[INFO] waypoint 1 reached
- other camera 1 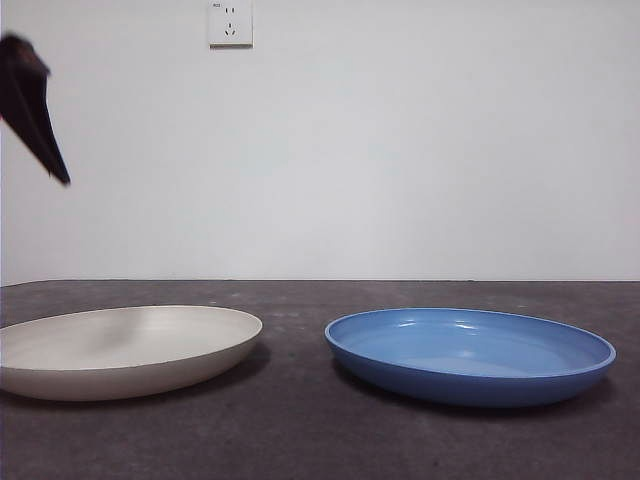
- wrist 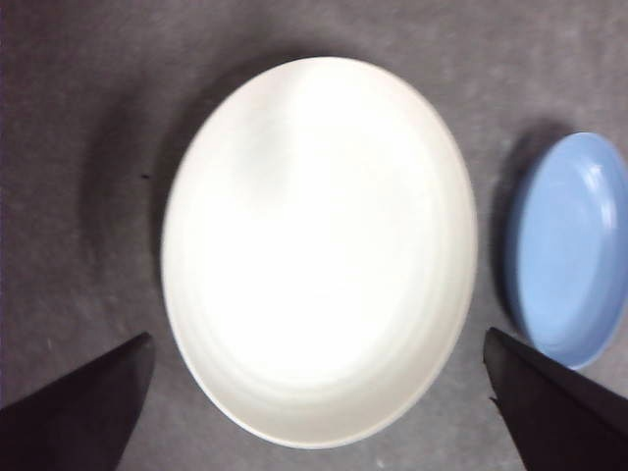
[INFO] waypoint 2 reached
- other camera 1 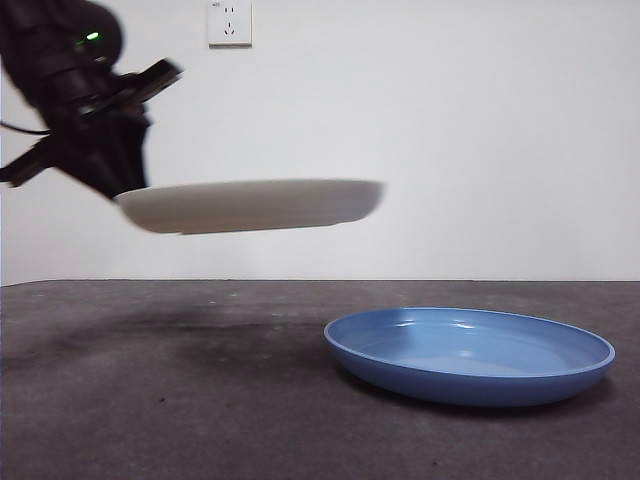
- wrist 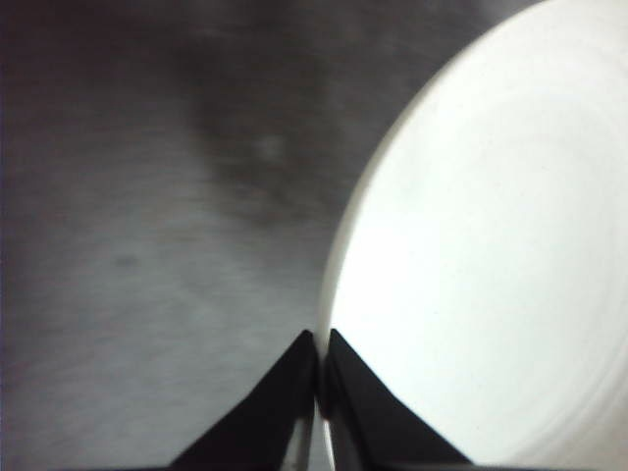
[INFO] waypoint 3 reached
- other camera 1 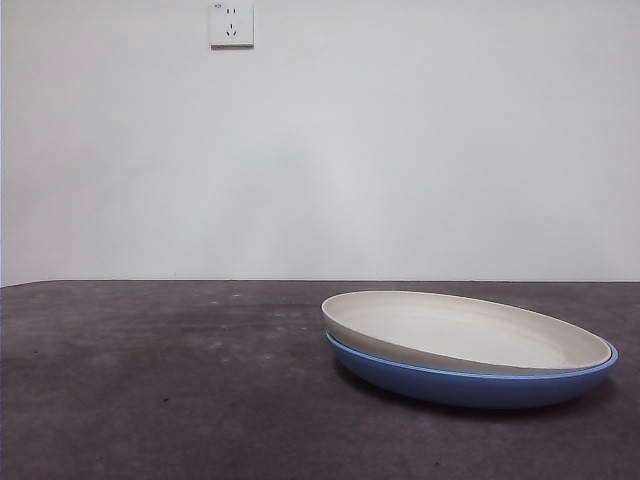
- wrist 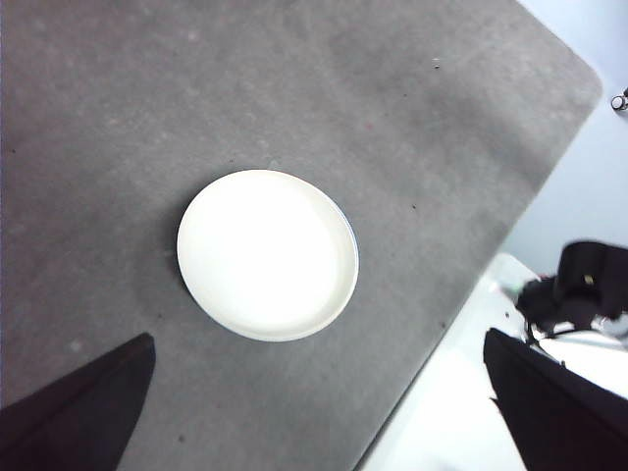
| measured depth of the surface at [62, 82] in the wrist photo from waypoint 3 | 0.528 meters |
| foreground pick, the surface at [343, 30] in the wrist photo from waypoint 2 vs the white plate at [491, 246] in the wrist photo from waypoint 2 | the white plate at [491, 246] in the wrist photo from waypoint 2 |
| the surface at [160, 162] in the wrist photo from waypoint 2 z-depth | 0.201 meters |
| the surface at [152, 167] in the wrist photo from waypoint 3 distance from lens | 0.521 meters |
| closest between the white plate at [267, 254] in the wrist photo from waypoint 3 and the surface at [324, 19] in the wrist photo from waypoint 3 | the white plate at [267, 254] in the wrist photo from waypoint 3 |
